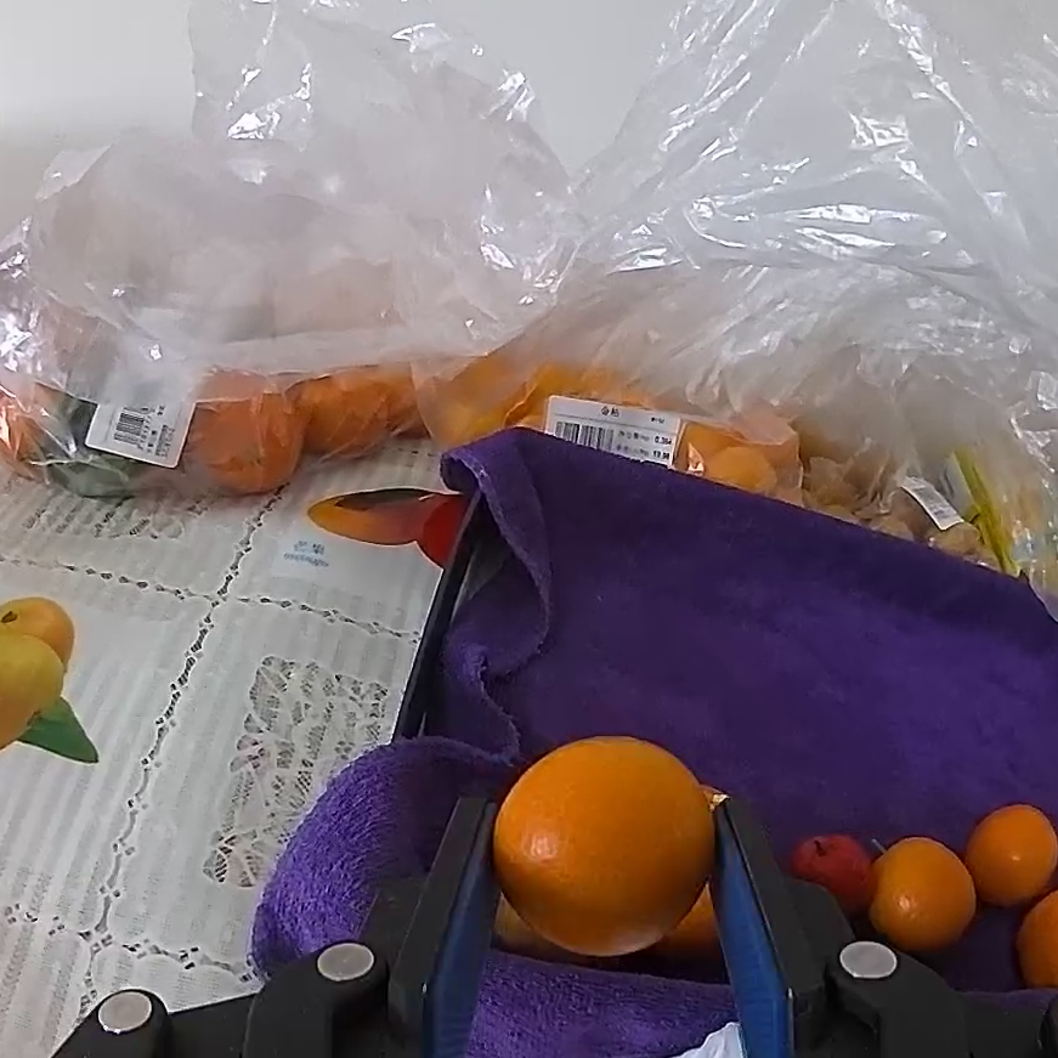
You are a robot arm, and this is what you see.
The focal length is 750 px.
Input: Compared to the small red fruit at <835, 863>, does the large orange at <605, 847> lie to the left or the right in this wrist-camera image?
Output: left
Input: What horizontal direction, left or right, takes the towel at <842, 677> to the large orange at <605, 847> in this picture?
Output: left
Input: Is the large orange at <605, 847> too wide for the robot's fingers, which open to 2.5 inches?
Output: No
